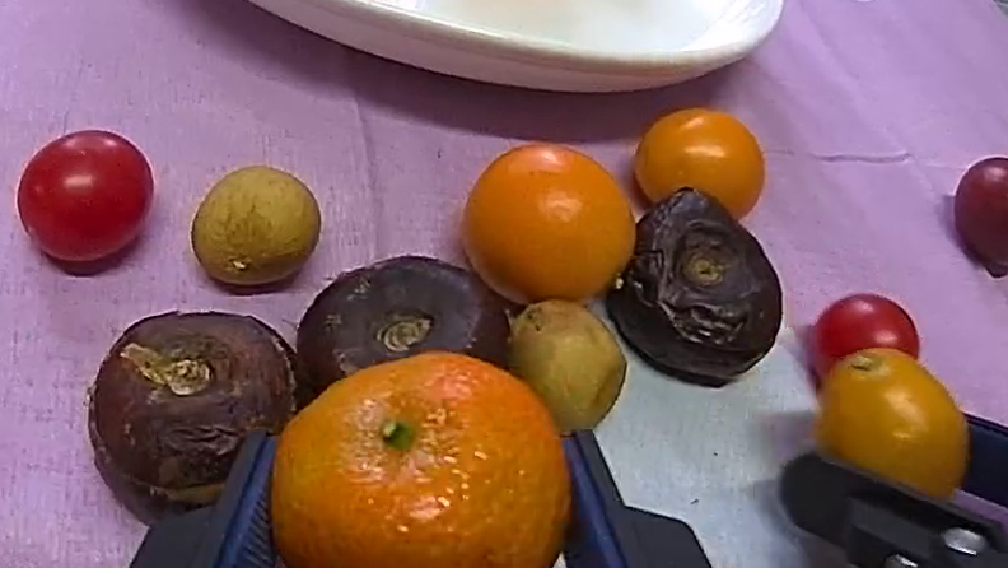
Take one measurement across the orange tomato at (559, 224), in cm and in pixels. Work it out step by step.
Real size: about 3.8 cm
Opposite edges: (463, 224), (633, 224)
Apparent size = 633 - 463 = 170 px
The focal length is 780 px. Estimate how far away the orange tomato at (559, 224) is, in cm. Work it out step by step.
Distance from the camera = focal length * real size / apparent size = 780 * 3.8 / 170 = 17.4 cm
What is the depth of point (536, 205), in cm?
16.7
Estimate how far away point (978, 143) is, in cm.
30.4
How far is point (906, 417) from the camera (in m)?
0.14
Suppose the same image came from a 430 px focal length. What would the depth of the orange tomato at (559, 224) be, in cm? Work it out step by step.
Distance from the camera = focal length * real size / apparent size = 430 * 3.8 / 170 = 9.6 cm
